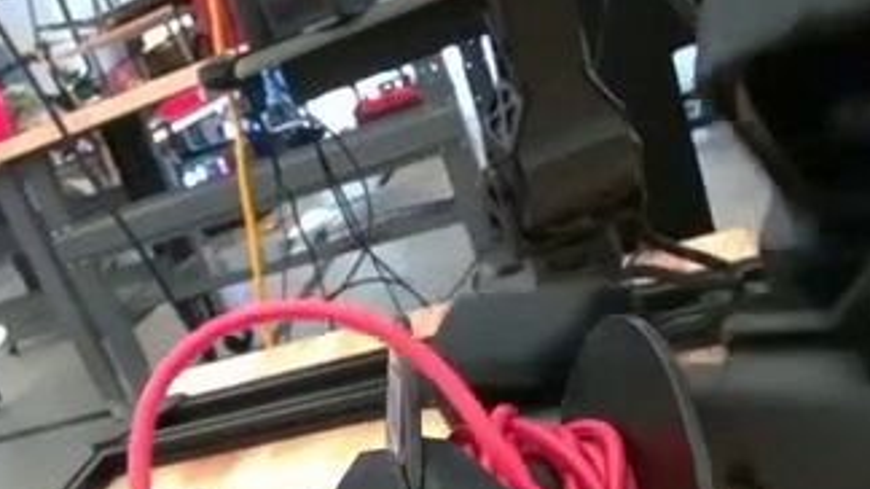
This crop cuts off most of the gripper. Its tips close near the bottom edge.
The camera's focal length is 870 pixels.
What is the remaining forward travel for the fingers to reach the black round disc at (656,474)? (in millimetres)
Around 9 millimetres
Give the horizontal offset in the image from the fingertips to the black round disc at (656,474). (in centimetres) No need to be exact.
3 centimetres right
